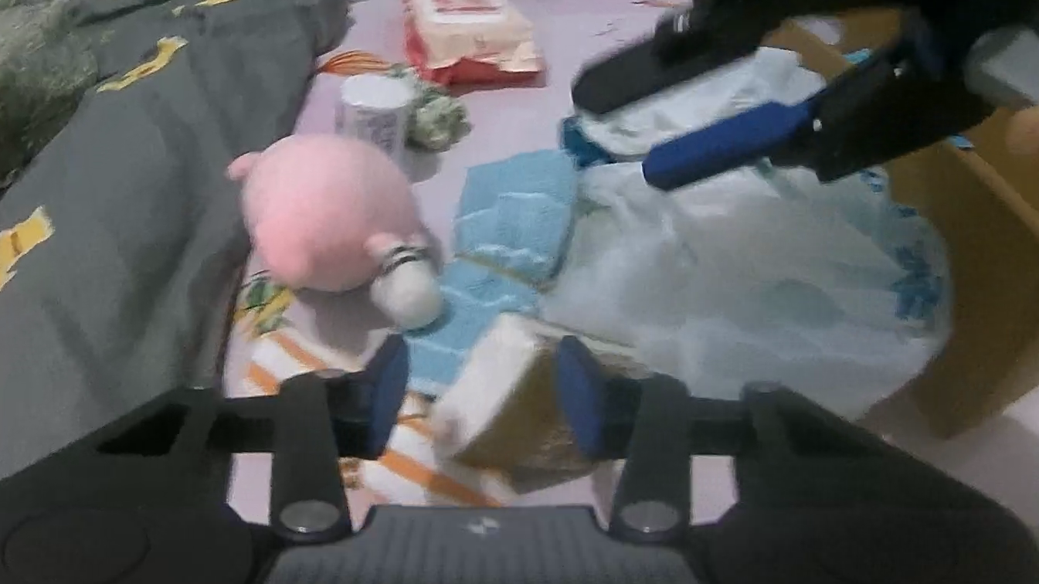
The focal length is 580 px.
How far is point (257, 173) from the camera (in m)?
0.257
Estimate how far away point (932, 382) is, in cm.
21.9
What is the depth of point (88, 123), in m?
0.335
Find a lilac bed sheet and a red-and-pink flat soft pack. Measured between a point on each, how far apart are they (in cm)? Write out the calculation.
Lilac bed sheet: at (600, 26), depth ~ 62.7 cm
Red-and-pink flat soft pack: at (473, 34), depth ~ 48.4 cm
Difference across the image ~ 15.5 cm
Depth difference = 62.7 - 48.4 = 14.3 cm
Straight-line distance = sqrt(difference across the image**2 + depth difference**2) = sqrt(15.5**2 + 14.3**2) = 21.1 cm
